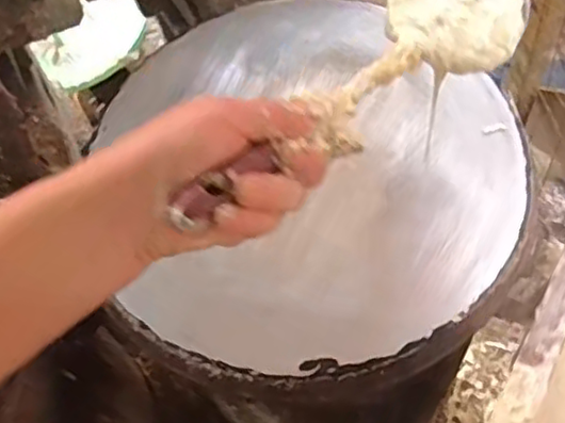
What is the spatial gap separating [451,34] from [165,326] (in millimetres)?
303

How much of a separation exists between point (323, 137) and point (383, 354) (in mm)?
205

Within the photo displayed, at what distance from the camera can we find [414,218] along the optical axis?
56.2 cm

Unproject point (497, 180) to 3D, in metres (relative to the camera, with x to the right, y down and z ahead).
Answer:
(0.177, -0.026, 0.572)

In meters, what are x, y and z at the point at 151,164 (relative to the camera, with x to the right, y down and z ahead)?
(-0.060, -0.022, 0.327)

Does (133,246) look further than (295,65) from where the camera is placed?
No

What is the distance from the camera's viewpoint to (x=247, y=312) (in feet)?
1.776

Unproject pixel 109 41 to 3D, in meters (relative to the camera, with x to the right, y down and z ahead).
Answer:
(-0.415, -0.410, 1.715)

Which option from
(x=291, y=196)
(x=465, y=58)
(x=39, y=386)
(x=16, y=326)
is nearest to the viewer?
(x=16, y=326)

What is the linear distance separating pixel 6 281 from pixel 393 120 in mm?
383

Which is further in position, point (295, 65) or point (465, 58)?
point (295, 65)

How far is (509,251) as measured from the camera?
54.2 cm

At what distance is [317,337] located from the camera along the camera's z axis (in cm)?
52.5

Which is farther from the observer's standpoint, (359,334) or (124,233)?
(359,334)

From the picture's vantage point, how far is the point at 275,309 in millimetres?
540

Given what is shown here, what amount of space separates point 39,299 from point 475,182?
1.230ft

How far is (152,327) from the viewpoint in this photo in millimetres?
544

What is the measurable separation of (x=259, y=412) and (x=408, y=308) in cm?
22.2

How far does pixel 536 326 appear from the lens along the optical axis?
47.6cm

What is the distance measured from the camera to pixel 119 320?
0.554 metres

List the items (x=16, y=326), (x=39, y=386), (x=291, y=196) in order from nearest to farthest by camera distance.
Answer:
(x=16, y=326) → (x=291, y=196) → (x=39, y=386)

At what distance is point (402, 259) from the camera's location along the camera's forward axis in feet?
1.795

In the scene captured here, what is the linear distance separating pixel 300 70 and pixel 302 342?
0.256 meters
